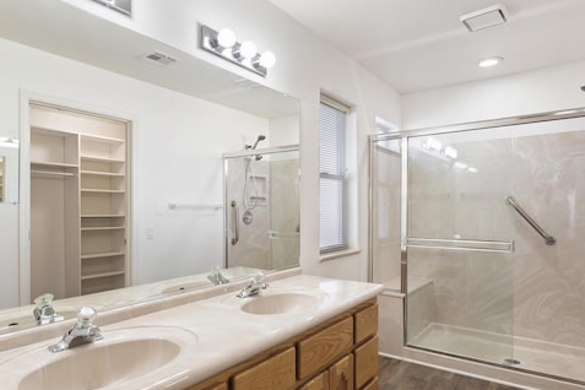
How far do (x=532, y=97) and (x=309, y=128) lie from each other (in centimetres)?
213

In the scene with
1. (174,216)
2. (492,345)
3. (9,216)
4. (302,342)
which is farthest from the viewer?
(492,345)

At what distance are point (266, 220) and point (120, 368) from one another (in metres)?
1.16

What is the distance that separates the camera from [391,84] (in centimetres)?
360

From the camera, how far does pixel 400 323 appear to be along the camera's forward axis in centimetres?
291

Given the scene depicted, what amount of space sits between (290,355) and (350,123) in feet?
7.08

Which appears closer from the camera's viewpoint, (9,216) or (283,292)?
(9,216)

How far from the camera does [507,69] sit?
3.22 metres

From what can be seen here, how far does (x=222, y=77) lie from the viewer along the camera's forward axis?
188cm

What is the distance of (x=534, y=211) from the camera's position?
10.1 ft

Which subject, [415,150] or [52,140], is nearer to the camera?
[52,140]

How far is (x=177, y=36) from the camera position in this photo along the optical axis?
5.49ft

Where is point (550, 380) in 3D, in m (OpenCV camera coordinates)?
(1.65, 1.19, 2.33)

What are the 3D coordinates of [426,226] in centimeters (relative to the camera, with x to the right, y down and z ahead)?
(116, 28, 322)

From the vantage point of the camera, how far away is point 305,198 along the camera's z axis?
2.43 m

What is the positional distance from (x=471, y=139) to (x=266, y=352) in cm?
280

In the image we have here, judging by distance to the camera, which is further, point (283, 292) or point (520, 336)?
point (520, 336)

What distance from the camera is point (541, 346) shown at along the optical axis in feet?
9.86

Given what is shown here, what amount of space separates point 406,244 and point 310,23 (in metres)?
1.82

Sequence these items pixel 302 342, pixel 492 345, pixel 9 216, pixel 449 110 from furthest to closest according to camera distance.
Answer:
pixel 449 110 > pixel 492 345 > pixel 302 342 > pixel 9 216

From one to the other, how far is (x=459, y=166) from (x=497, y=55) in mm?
887

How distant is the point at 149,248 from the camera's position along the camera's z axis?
1539 millimetres

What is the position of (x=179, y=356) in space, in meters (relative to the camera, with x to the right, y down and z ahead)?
(-0.31, 0.44, 1.00)
